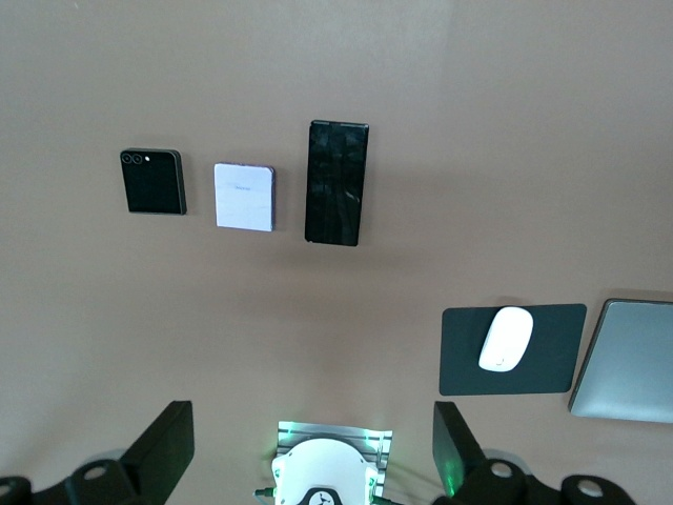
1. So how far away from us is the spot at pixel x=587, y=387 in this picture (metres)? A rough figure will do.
0.63 m.
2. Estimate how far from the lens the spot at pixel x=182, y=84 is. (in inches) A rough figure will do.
19 in.
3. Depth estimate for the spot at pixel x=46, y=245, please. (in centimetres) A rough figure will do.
58 cm.
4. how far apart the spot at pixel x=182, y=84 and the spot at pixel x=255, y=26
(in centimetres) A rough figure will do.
11 cm.
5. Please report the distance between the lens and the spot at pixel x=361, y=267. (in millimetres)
570 mm.
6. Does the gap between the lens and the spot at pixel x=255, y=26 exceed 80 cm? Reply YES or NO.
NO.
